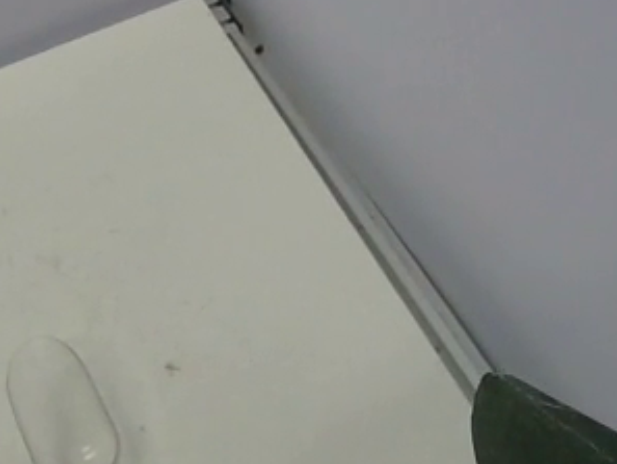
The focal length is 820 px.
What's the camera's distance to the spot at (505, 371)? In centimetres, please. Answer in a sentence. In camera coordinates, the spot at (505, 371) has a depth of 62.9 centimetres.
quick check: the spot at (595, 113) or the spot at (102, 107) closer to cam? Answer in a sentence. Comparing the spot at (595, 113) with the spot at (102, 107), the nearer to the camera is the spot at (595, 113).
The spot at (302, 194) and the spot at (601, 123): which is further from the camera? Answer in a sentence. In this photo, of the spot at (302, 194) and the spot at (601, 123), the more distant one is the spot at (302, 194).
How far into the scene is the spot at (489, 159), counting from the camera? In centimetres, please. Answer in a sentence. The estimated depth of the spot at (489, 159) from the camera is 53.6 centimetres.
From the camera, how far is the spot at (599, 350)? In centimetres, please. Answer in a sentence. The spot at (599, 350) lies at roughly 50.4 centimetres from the camera.
